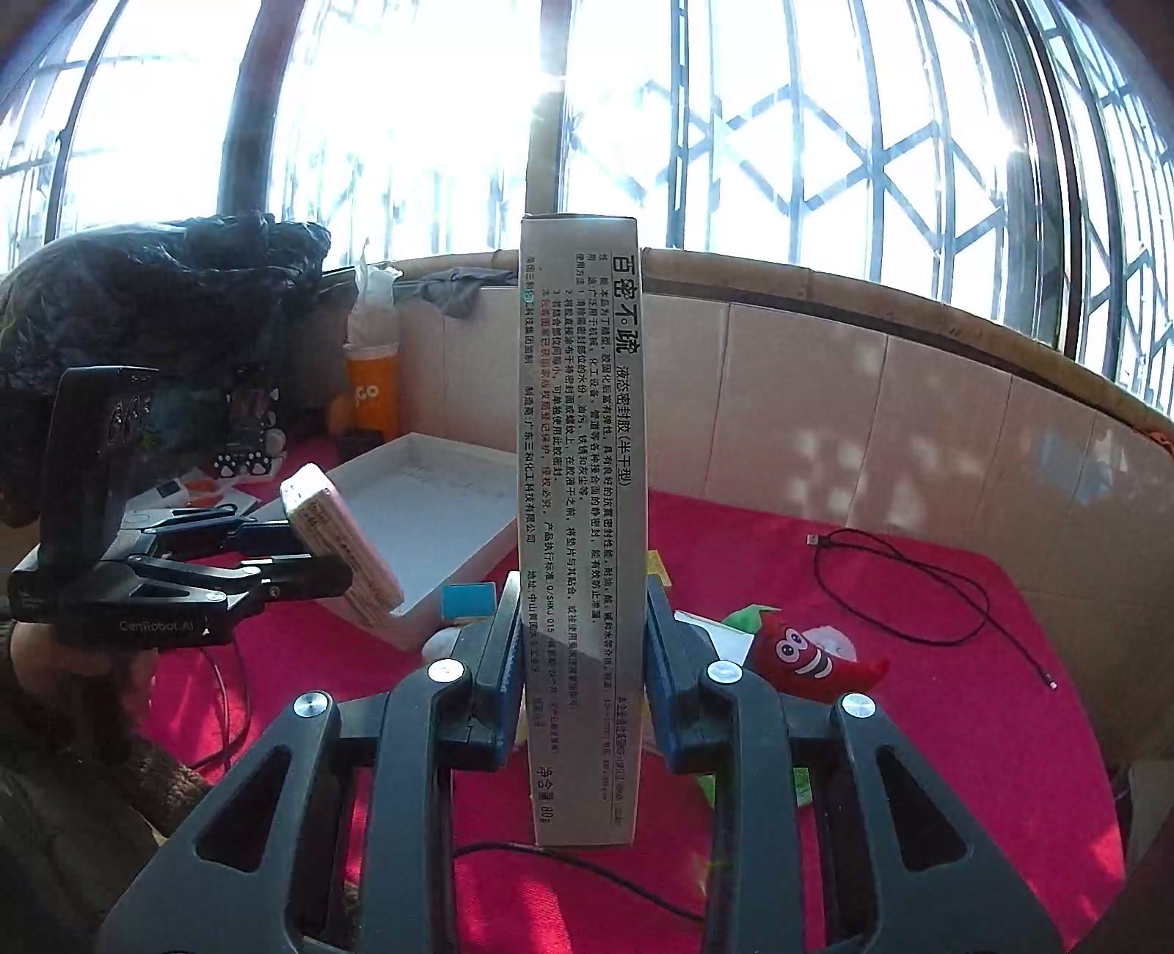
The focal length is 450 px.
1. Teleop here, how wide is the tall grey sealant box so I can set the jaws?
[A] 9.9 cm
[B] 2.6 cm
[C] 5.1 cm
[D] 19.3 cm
B
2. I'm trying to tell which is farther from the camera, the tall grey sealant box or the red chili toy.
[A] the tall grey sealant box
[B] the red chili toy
B
